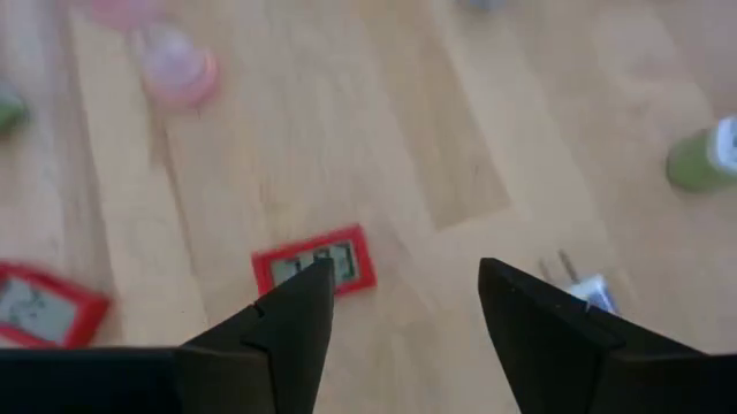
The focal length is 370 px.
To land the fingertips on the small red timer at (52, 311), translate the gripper 7.0 in to the left, 2.4 in down and 2.6 in forward.
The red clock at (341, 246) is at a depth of 7.7 in.
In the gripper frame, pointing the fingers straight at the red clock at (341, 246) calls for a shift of 1.0 in to the left and 1.2 in down.
